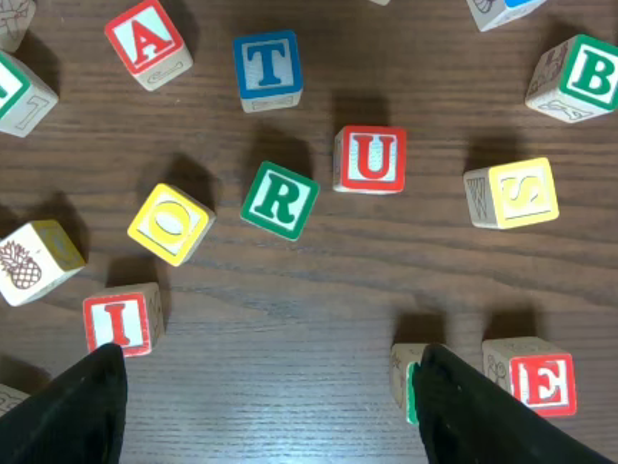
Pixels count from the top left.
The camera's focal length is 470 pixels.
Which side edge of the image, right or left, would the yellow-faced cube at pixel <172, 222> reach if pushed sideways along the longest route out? Right.
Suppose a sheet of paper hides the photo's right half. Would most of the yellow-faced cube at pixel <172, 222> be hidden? No.
